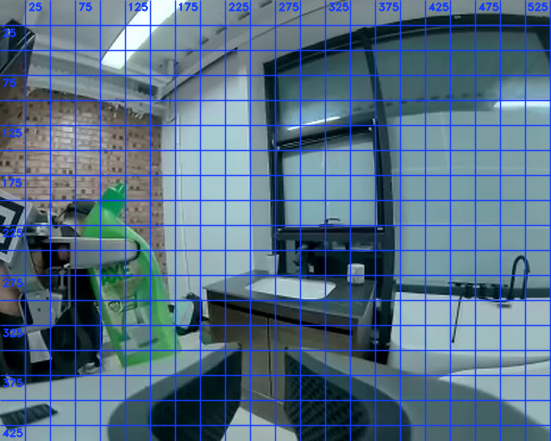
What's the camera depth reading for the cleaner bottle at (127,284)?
22 centimetres
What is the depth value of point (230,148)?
179 centimetres
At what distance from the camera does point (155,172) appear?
234 centimetres
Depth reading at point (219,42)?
173 centimetres
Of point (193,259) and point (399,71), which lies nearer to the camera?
point (399,71)
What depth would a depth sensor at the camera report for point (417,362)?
69 centimetres
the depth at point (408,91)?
138 centimetres
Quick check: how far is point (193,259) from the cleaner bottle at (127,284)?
203 centimetres
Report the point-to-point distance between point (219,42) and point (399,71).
157 centimetres
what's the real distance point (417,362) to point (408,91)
171 centimetres
